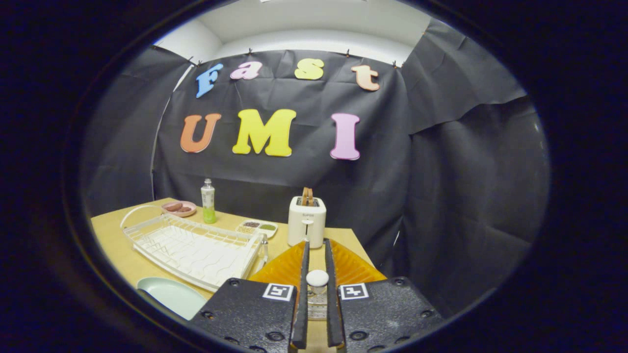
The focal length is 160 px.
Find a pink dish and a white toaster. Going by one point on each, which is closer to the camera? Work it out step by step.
Pink dish: pixel (186, 204), depth ~ 63.6 cm
White toaster: pixel (306, 216), depth ~ 47.5 cm
Depths: 47.5 < 63.6
Closer to the camera: white toaster
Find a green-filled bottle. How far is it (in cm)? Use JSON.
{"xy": [208, 190], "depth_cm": 53.8}
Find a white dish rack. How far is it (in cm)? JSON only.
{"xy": [206, 253], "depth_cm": 31.2}
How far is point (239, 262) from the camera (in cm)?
32.4
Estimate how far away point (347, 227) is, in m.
0.864
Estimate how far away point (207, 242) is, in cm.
37.3
